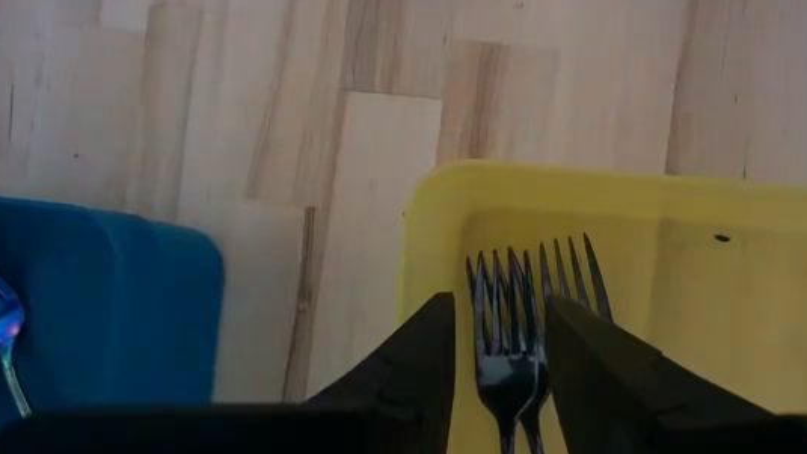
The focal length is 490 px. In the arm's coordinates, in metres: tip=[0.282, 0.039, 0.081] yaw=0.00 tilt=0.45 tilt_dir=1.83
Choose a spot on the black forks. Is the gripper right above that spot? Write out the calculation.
Black forks: pixel (513, 337)
Going straight down, the gripper lands at: (519, 302)
Offset right in the image ≈ -0.002 m
Offset up in the image ≈ -0.014 m
Image right, in the arm's axes = (cos(yaw), sin(yaw)) = (cos(0.00), sin(0.00)) = (1.000, 0.000)
Image up, in the arm's axes = (-sin(yaw), cos(yaw)) = (0.000, 1.000)
Move = offset right · image right + offset up · image up = -0.002 · (1.000, 0.000) + (-0.014) · (0.000, 1.000) = (-0.002, -0.014) m
Target = tip + move = (0.282, 0.039) + (-0.002, -0.014) = (0.280, 0.025) m
Length of the move = √((-0.002)² + (-0.014)²) = 0.014 m
Lined up (within 0.02 m)? 0.014 < 0.02, so yes
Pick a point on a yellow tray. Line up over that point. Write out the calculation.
Yellow tray: pixel (767, 263)
Going straight down, the gripper lands at: (519, 302)
Offset right in the image ≈ 0.098 m
Offset up in the image ≈ 0.015 m
Image right, in the arm's axes = (cos(yaw), sin(yaw)) = (cos(0.00), sin(0.00)) = (1.000, 0.000)
Image up, in the arm's axes = (-sin(yaw), cos(yaw)) = (0.000, 1.000)
Move = offset right · image right + offset up · image up = 0.098 · (1.000, 0.000) + 0.015 · (0.000, 1.000) = (0.098, 0.015) m
Target = tip + move = (0.282, 0.039) + (0.098, 0.015) = (0.380, 0.054) m
Length of the move = √(0.098² + 0.015²) = 0.099 m
Lined up to begin with (within 0.02 m)? 0.099 ≥ 0.02, so no
